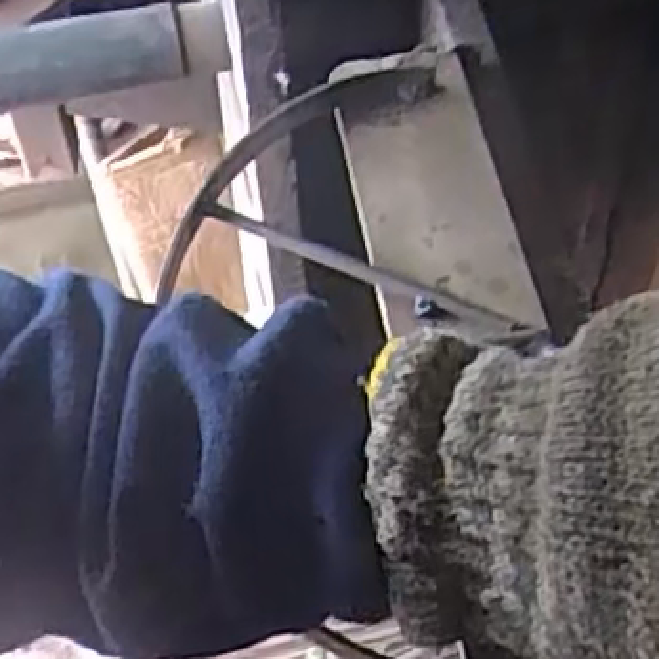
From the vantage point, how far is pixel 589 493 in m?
0.204

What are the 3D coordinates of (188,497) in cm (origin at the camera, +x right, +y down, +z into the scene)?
(-2.9, 3.4, 23.6)

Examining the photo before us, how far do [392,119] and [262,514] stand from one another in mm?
215

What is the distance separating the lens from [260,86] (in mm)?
480

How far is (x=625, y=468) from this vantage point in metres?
0.201

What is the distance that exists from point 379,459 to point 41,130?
2.138 ft

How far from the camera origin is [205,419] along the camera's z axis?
238mm

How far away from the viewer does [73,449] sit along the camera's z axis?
25.4cm

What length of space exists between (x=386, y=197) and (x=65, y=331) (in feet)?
0.519

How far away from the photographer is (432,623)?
23.2 centimetres

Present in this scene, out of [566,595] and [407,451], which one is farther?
[407,451]

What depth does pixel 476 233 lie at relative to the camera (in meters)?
0.376

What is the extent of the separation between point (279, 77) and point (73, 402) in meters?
0.254

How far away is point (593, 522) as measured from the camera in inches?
8.01

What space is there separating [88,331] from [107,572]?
55 mm

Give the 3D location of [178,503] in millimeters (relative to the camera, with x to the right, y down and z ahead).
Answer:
(-31, 36, 237)

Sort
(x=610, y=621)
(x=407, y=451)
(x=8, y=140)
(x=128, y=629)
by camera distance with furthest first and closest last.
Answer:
(x=8, y=140) → (x=128, y=629) → (x=407, y=451) → (x=610, y=621)

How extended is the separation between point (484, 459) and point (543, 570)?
2.5 cm

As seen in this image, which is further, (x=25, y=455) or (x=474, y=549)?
(x=25, y=455)

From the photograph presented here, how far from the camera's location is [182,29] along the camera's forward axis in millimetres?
510

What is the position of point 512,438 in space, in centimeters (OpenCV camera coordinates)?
(3.6, 2.1, 22.5)

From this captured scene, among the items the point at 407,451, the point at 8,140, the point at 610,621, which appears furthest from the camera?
the point at 8,140

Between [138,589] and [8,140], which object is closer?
[138,589]
